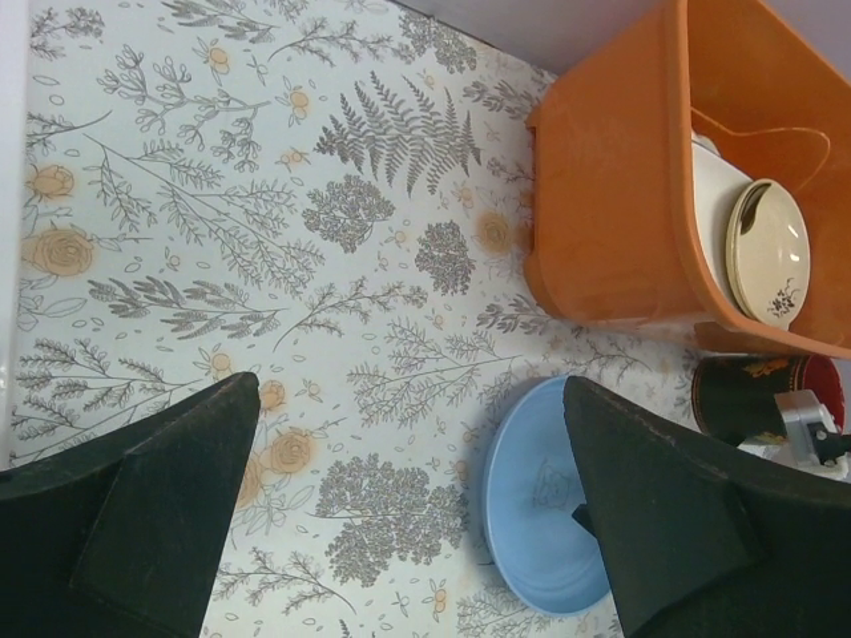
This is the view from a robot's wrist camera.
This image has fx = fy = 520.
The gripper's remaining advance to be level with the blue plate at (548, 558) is 5 centimeters.
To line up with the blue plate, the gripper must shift right.
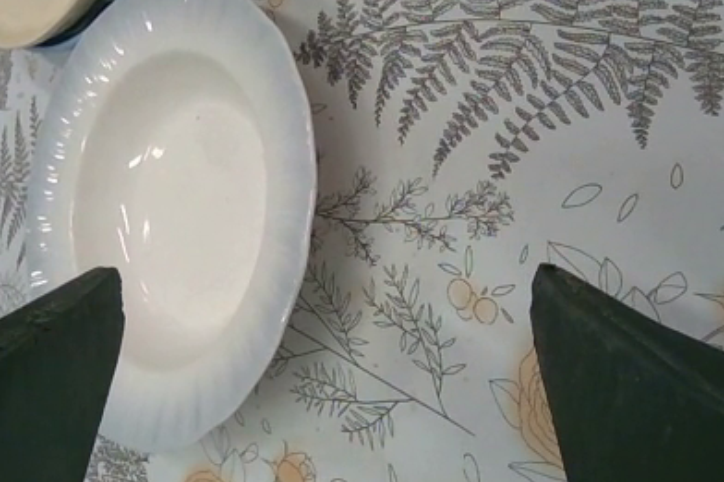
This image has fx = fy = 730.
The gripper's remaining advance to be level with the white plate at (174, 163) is 14 centimeters.
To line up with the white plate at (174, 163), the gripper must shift left.
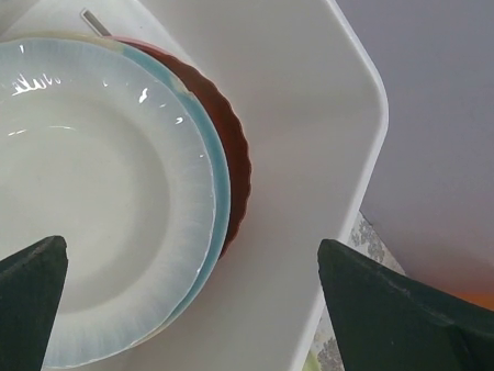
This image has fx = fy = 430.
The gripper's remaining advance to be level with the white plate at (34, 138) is 11 centimeters.
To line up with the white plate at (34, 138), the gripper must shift left.
